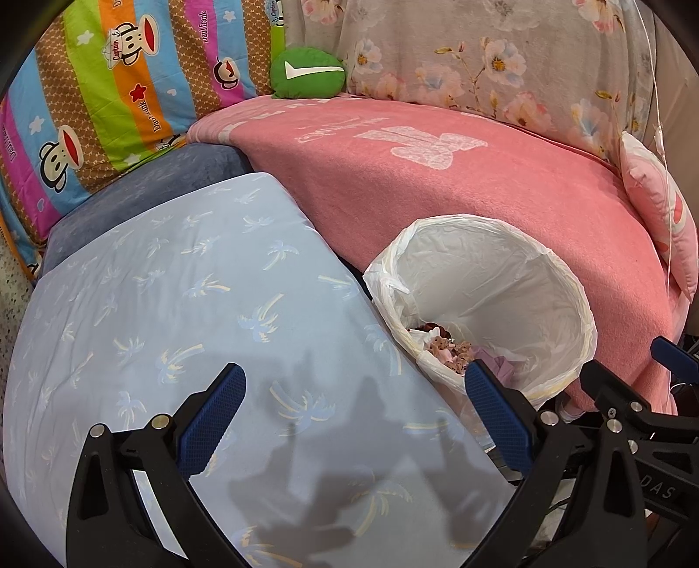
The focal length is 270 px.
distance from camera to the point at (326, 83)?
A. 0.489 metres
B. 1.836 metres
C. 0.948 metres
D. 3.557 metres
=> C.
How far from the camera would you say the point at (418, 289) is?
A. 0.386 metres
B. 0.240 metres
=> A.
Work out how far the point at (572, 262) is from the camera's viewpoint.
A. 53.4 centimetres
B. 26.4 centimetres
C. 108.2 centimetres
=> B.
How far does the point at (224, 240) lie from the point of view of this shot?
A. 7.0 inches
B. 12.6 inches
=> B.
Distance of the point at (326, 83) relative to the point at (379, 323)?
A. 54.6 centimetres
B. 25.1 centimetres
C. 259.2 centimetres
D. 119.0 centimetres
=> D.
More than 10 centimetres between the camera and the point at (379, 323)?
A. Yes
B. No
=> A.
